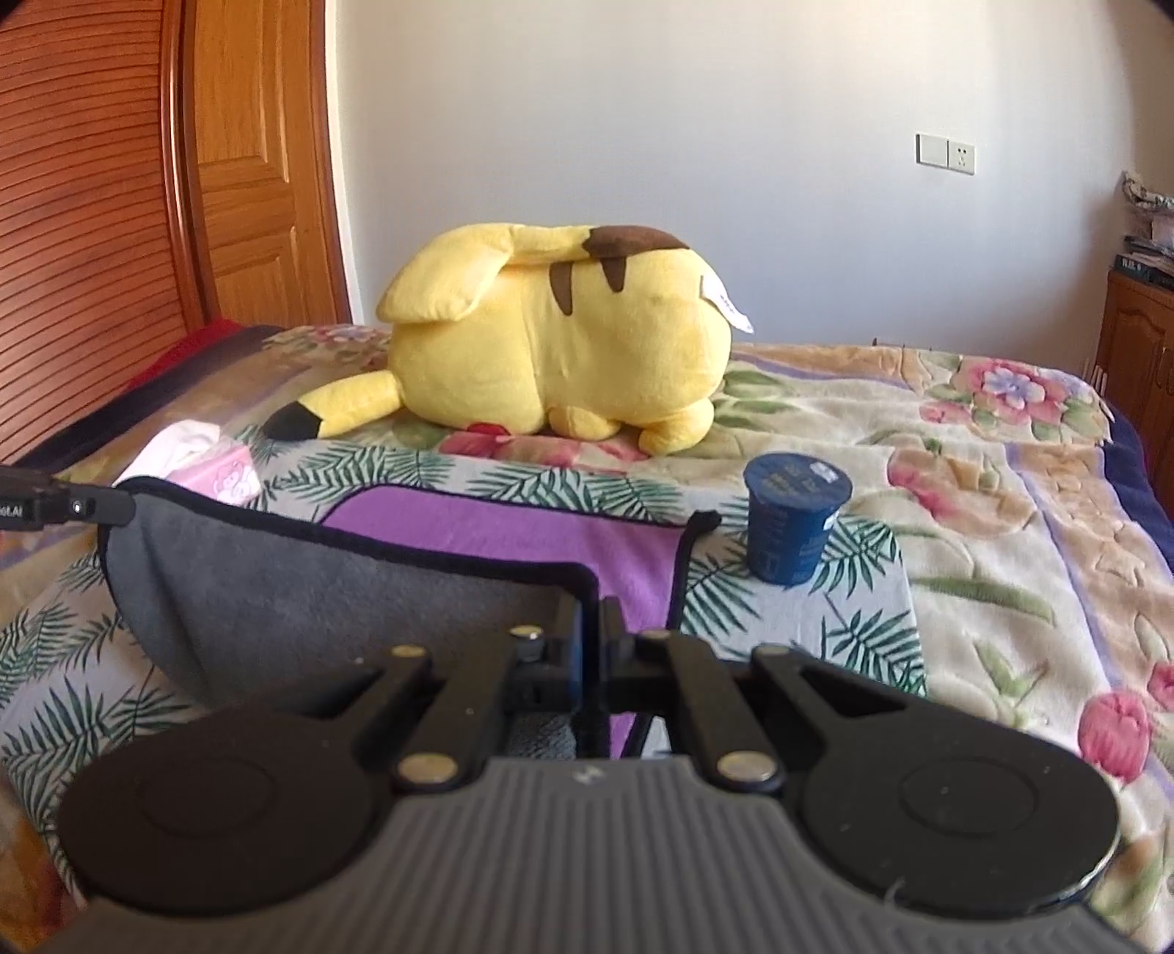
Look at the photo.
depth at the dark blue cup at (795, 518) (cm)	28.5
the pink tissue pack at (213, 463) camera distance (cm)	37.6
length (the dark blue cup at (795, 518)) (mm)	81
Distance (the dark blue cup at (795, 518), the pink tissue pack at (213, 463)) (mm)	441
